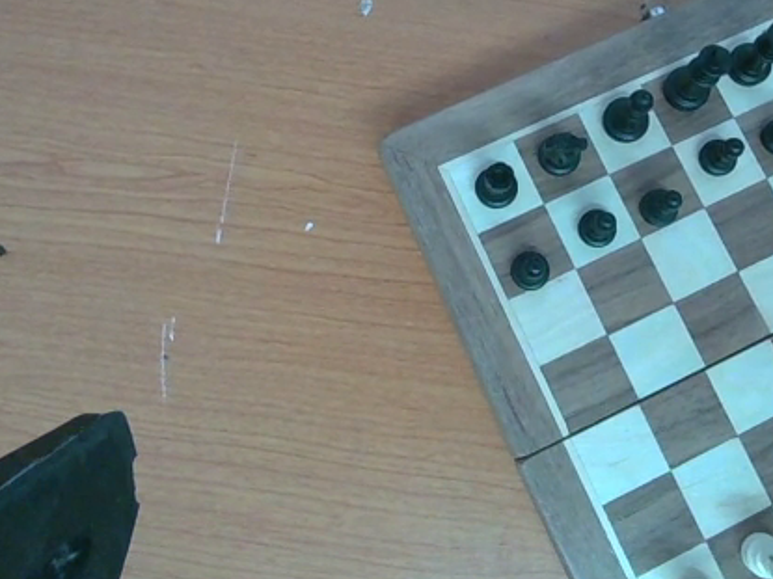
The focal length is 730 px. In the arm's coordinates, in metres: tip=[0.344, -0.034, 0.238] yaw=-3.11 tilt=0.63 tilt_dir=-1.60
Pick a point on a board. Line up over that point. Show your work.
Board: at (652, 496)
Going straight down, the gripper lands at: (449, 379)
Error right in the image ≈ 0.080 m
Error up in the image ≈ -0.045 m
Image right, in the arm's axes = (cos(yaw), sin(yaw)) = (cos(-3.11), sin(-3.11)) = (-1.000, -0.032)
Image up, in the arm's axes = (-sin(yaw), cos(yaw)) = (0.032, -1.000)
Move = error right · image right + error up · image up = 0.080 · (-1.000, -0.032) + (-0.045) · (0.032, -1.000) = (-0.081, 0.042) m
New position = tip + move = (0.344, -0.034) + (-0.081, 0.042) = (0.263, 0.008) m
Distance to move = √((-0.081)² + 0.042²) = 0.091 m
Lined up before the move (within 0.02 m)? 0.091 ≥ 0.02, so no
